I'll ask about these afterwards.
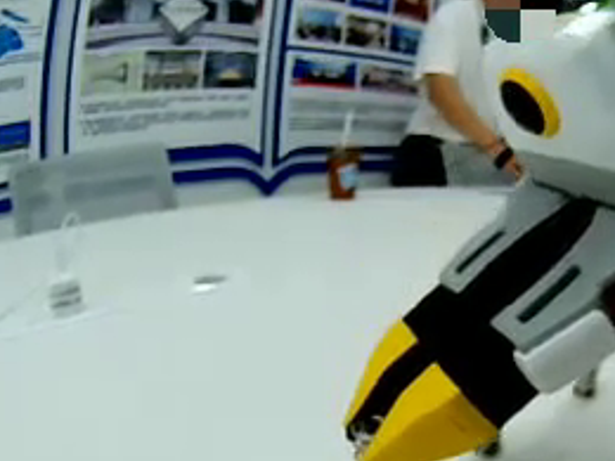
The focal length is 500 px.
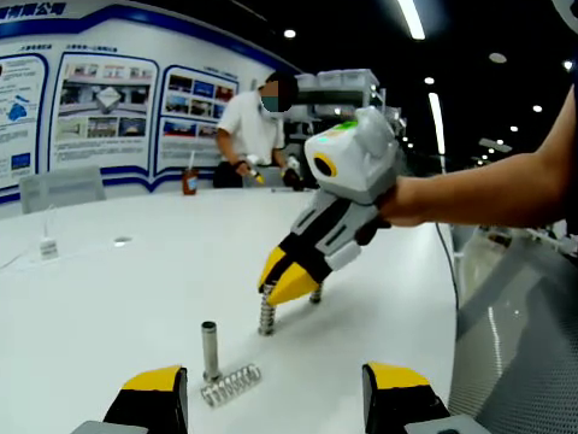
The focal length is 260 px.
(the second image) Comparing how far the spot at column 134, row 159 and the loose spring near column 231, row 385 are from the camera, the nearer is the loose spring near column 231, row 385.
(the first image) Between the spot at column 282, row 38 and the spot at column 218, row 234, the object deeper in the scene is the spot at column 282, row 38.
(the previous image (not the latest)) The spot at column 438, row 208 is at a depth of 41 inches.
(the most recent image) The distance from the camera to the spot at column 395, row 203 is 9 inches.
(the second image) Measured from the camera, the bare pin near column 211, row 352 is 6 inches away.
